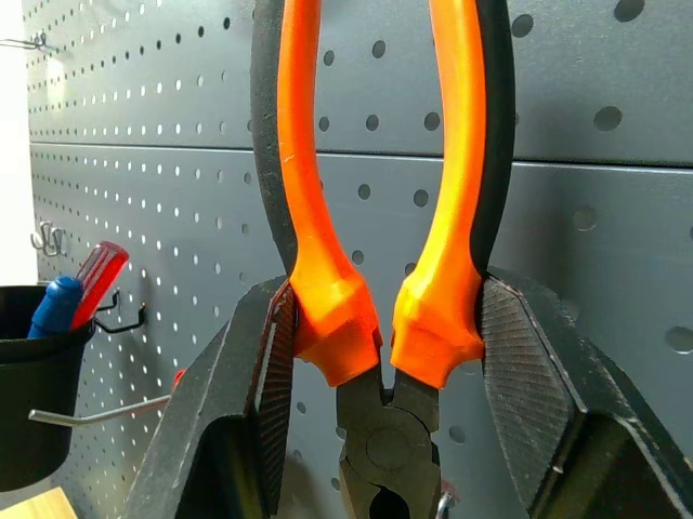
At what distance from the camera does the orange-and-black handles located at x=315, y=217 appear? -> about 8.6 centimeters
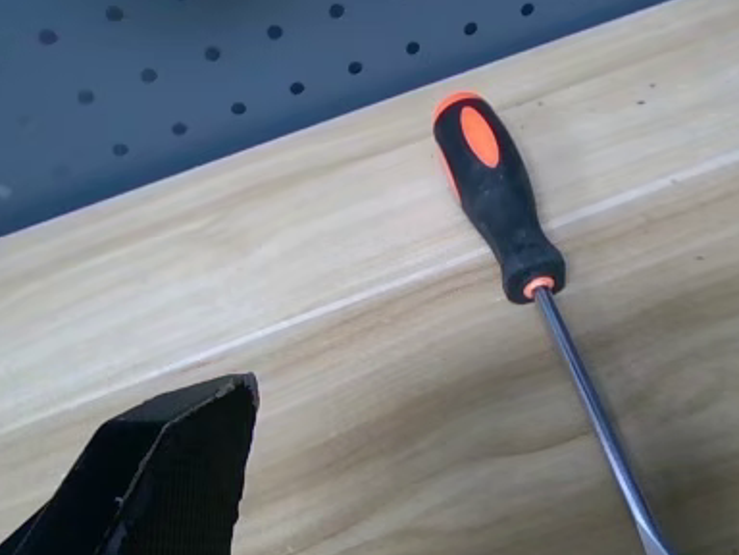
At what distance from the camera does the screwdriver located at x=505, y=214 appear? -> about 22.8 centimeters
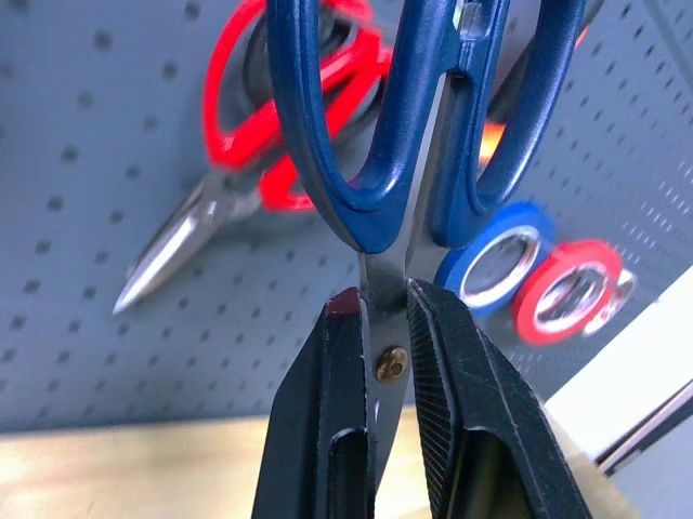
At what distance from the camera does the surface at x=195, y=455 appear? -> about 30.1 centimeters
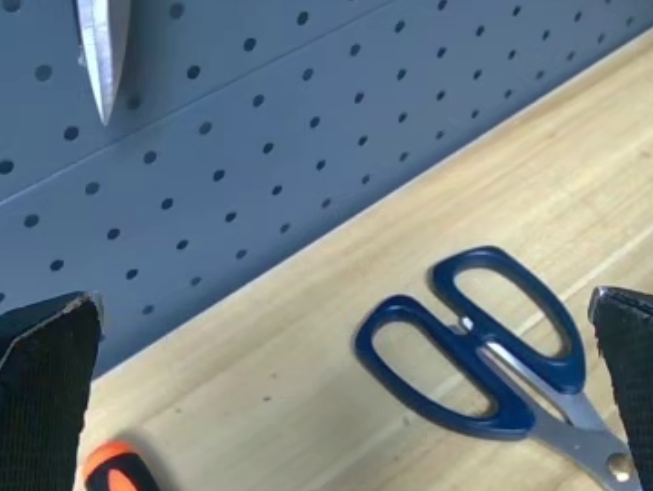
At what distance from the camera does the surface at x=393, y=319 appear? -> about 30.7 centimeters
